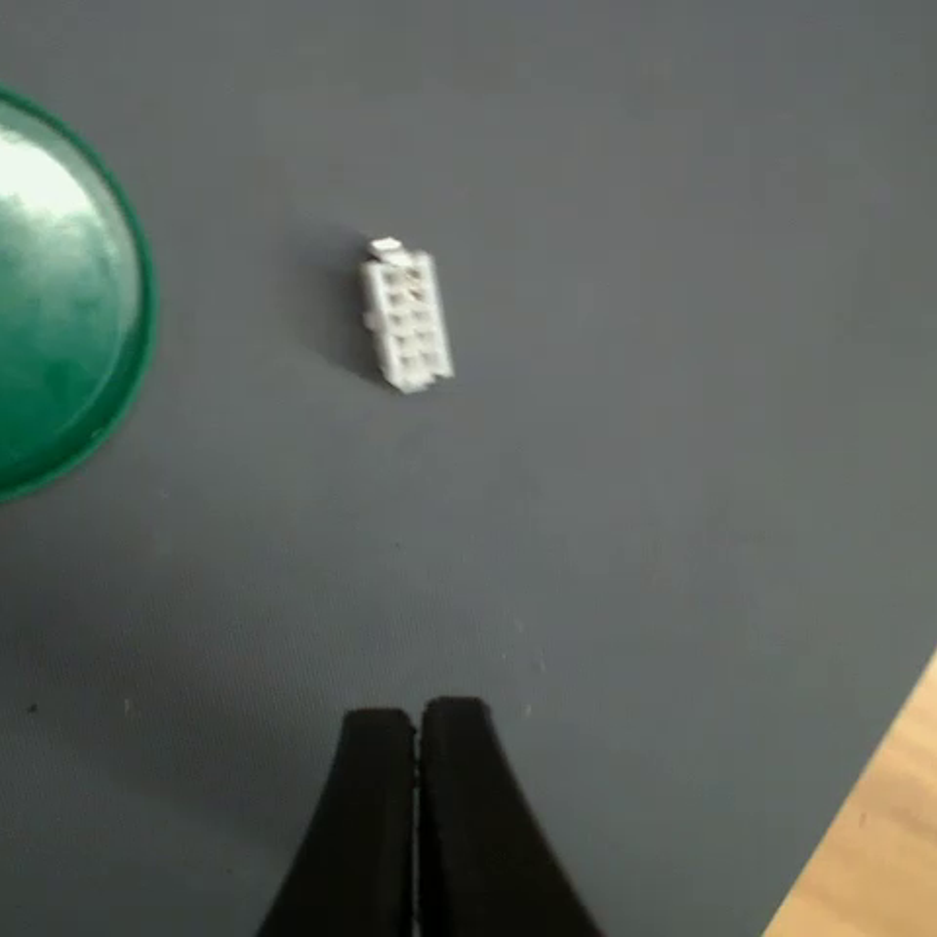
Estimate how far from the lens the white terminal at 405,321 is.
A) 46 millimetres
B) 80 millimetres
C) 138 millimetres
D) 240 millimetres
D) 240 millimetres
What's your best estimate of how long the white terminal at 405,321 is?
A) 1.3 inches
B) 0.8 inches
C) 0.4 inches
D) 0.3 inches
A) 1.3 inches
